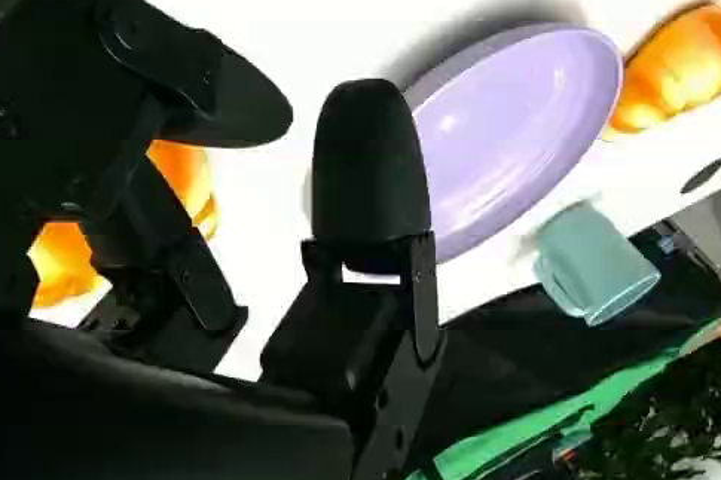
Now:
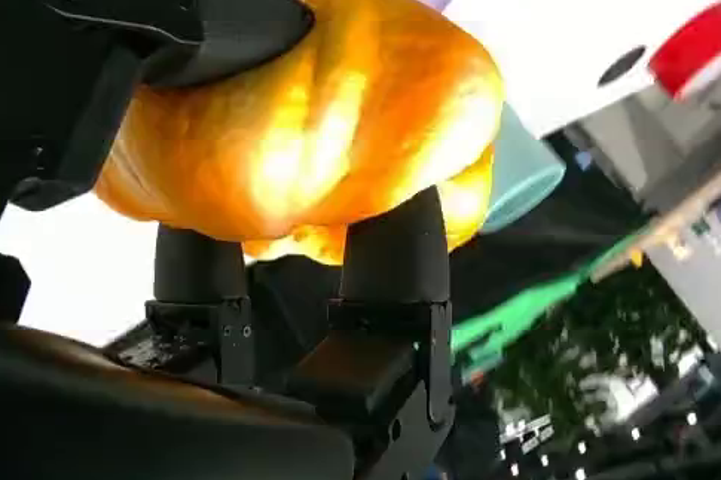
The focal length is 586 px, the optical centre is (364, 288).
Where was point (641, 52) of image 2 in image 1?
[719, 164]
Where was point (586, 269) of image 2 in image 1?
[678, 349]
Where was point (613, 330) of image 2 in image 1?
[705, 409]
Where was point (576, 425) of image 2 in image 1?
out of view
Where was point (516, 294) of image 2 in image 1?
[609, 376]
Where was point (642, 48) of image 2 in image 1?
[720, 161]
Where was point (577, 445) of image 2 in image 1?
out of view
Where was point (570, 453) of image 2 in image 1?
out of view
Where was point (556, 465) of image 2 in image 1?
out of view
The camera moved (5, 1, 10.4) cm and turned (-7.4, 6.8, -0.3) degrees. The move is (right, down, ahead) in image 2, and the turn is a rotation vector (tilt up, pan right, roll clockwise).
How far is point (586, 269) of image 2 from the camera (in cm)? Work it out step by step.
In image 1: (678, 349)
Lens distortion: small
Without the rotation = (678, 349) rotated by (7.4, -6.8, 0.3) degrees = (592, 273)
Shift in x = 592 - 586 = 6 px, too small to triangulate
Depth by eye ≈ 108.5 cm
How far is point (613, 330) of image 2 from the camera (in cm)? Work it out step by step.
In image 1: (705, 409)
Lens distortion: small
Without the rotation = (705, 409) rotated by (7.4, -6.8, 0.3) degrees = (612, 328)
Shift in y = 328 - 330 = -2 px, too small to triangulate
Depth by eye ≈ 417.5 cm
